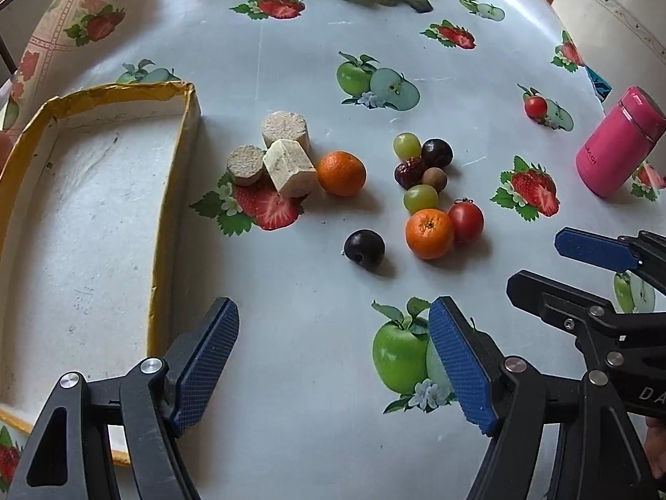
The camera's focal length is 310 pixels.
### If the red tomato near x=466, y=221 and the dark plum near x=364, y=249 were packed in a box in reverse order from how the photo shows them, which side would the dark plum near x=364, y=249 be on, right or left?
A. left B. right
B

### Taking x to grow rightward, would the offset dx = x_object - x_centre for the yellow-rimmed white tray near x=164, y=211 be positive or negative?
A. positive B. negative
B

